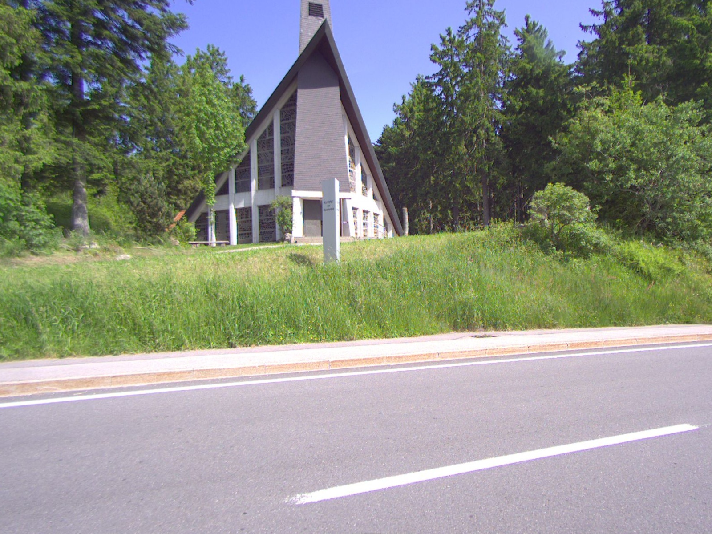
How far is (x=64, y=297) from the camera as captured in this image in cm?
822

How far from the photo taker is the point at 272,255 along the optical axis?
13372 millimetres

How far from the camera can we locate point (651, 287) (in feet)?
45.2

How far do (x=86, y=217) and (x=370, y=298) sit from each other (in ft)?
57.8

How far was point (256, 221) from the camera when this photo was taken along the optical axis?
30.9 meters

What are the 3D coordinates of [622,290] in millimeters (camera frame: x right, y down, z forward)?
(8407, 722, 13468)

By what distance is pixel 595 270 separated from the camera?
14.2 metres

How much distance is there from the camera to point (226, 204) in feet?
105

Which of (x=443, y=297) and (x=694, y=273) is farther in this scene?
(x=694, y=273)

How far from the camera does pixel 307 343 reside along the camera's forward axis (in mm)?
9008

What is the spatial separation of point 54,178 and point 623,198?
2423cm

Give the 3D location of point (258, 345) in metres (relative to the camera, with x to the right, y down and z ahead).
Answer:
(-1.91, 1.48, 8.72)

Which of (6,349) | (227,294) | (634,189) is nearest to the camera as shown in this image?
(6,349)

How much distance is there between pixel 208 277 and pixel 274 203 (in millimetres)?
17580

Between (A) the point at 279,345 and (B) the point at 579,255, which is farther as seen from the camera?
(B) the point at 579,255

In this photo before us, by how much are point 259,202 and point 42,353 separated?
23.8 meters

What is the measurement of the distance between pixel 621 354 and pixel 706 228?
16.5 metres

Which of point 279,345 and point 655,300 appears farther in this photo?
point 655,300

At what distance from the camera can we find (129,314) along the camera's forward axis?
8737 mm

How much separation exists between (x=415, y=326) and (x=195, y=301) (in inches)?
196

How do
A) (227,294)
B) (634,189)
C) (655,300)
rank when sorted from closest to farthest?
(227,294) → (655,300) → (634,189)

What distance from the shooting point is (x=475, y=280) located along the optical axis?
1239 cm

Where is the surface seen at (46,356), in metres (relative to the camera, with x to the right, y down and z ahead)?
(-5.24, 1.46, 7.67)
